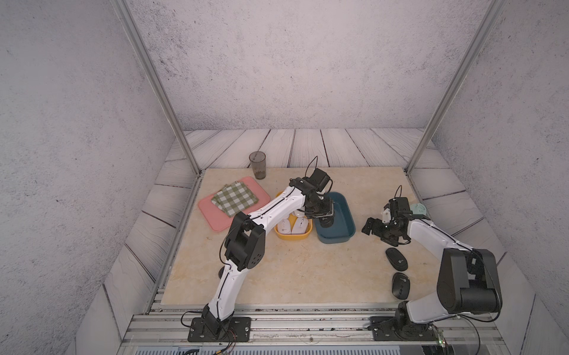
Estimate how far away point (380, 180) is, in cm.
120.2
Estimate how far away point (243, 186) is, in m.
1.160
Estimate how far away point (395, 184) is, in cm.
117.8
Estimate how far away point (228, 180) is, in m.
1.204
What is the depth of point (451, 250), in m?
0.474
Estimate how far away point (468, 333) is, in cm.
74.5
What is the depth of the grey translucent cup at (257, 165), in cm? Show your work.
True size ≈ 15.0 cm
Opposite edges: (257, 151), (257, 179)
Size in pixels = 179 − 151 = 28 px
Focal length ≈ 220 px
Depth = focal length × true size / size in pixels = 220 × 15.0 / 28 = 117.9 cm
